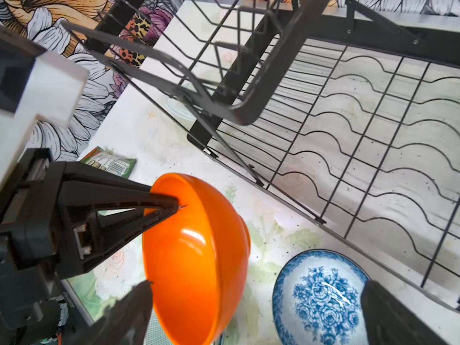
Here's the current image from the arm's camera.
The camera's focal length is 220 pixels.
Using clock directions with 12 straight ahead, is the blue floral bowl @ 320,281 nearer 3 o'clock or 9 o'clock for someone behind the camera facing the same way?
3 o'clock

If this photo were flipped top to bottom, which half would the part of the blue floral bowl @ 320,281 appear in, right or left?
right

